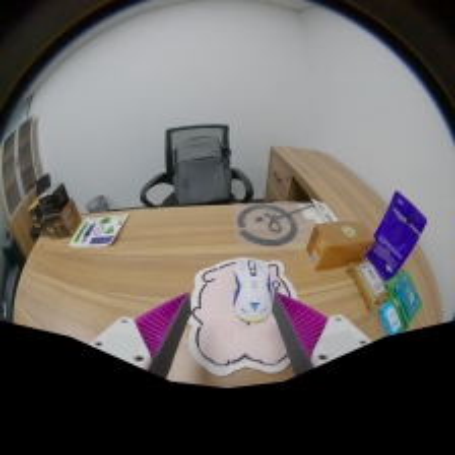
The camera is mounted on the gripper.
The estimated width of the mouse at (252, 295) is 2.4 inches.
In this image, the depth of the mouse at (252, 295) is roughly 10.3 inches.
